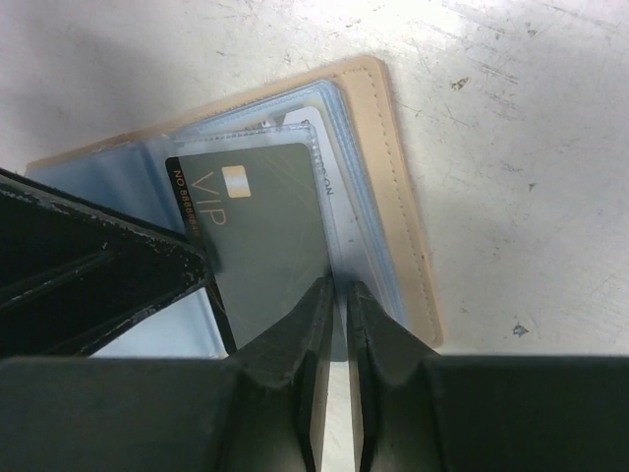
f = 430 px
the grey credit card marked VIP at pixel <268, 247> → the point at <569, 330> length:
0.11 meters
sensor-to-paler card at pixel <323, 147> distance:
0.13 meters
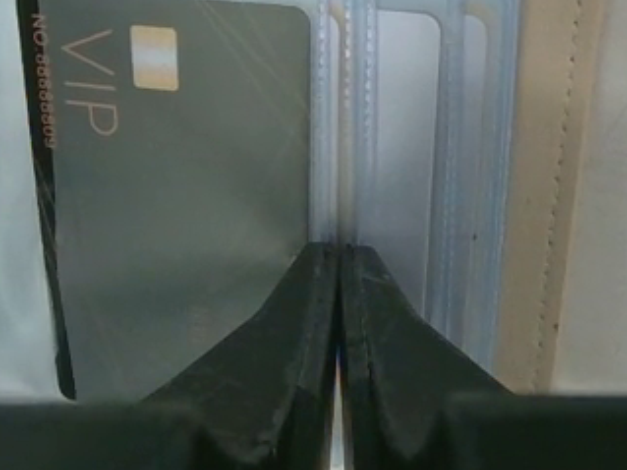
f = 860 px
the dark grey VIP card at pixel <175, 177> → the point at <244, 105> length:
0.02 meters
sensor-to-dark grey VIP card at pixel <175, 177> distance:
0.16 meters
